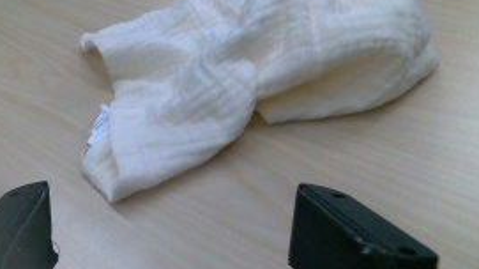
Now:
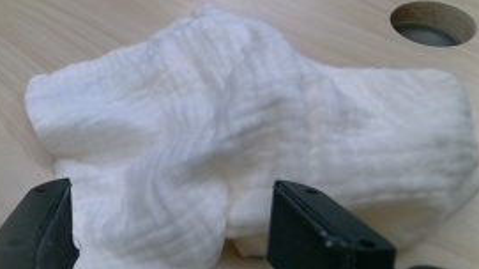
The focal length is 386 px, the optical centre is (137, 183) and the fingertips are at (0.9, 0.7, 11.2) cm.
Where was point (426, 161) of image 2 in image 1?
[392, 22]
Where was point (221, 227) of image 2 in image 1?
[254, 85]
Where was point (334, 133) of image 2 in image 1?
[327, 13]
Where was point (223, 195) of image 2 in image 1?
[252, 67]
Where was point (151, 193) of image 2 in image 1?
[199, 70]
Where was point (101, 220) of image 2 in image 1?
[160, 103]
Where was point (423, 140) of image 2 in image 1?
[387, 12]
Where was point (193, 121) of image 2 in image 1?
[219, 39]
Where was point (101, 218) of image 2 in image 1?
[159, 102]
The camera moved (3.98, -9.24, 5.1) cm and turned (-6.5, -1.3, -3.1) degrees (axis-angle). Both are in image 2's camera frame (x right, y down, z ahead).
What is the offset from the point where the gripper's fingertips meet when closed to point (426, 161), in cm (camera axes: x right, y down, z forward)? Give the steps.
Same point in image 1: (392, 22)
Lens distortion: small
Corrected for the turn = (392, 22) rotated by (6.5, 1.3, 3.1) degrees = (430, -20)
Disparity in y = -20 - 161 = -181 px
Pixels from centre = -20 - 183 = -203 px
Depth = (focal length * move down - pixels from centre * move ahead) / disparity = (386 * (-9.24) - (-203) * 5.1) / (-181) = (-3566.64 - (-1035.3)) / (-181) = -2531.34 / (-181) = 14.0 cm
Right of the camera = (x - centre x) * depth / focal length = (426 - 137) * 14.0 / 386 = 10.5 cm
Down from the camera = (y - centre y) * depth / focal length = (161 - 183) * 14.0 / 386 = -0.8 cm
Offset = (right, down, depth) - fingertips = (10.5, -0.8, 14.0) - (0.9, 0.7, 11.2) = (9.6, -1.5, 2.8) cm
Would the fingertips close on that exact spot? no
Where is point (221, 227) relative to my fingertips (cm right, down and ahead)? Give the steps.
Same point in image 1: (254, 85)
Lens distortion: small
Corrected for the turn = (254, 85) rotated by (6.5, 1.3, 3.1) degrees = (275, 43)
Disparity in y = 43 - 227 = -184 px
Pixels from centre = 43 - 183 = -140 px
Depth = (focal length * move down - pixels from centre * move ahead) / disparity = (386 * (-9.24) - (-140) * 5.1) / (-184) = (-3566.64 - (-714)) / (-184) = -2852.64 / (-184) = 15.5 cm
Right of the camera = (x - centre x) * depth / focal length = (221 - 137) * 15.5 / 386 = 3.4 cm
Down from the camera = (y - centre y) * depth / focal length = (227 - 183) * 15.5 / 386 = 1.8 cm
Offset = (right, down, depth) - fingertips = (3.4, 1.8, 15.5) - (0.9, 0.7, 11.2) = (2.5, 1.1, 4.3) cm
Would the fingertips close on that exact spot? no
